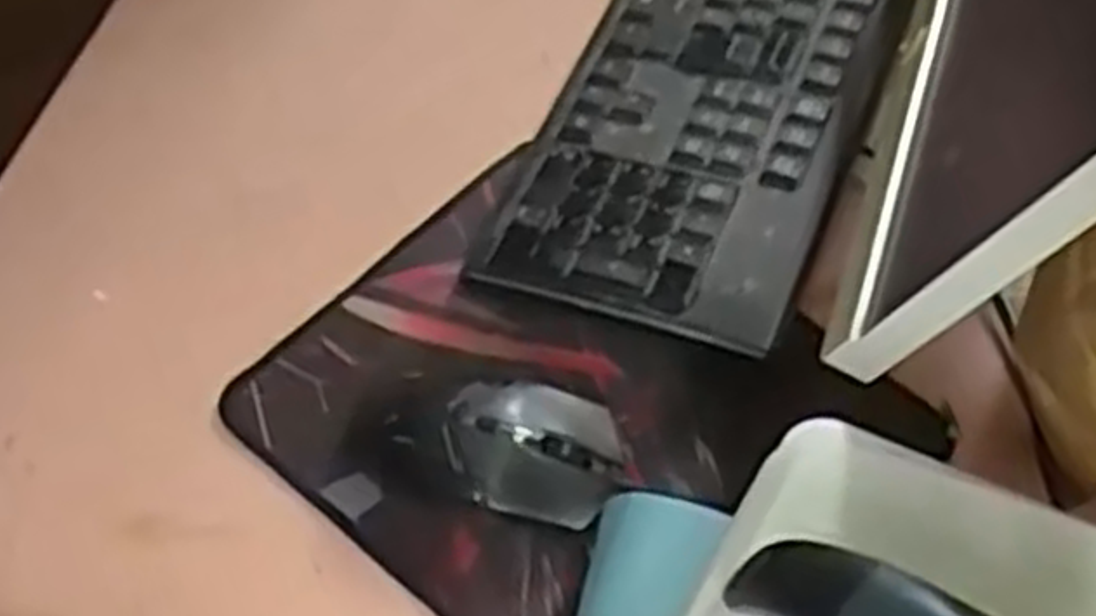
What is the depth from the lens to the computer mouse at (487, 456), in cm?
54.3
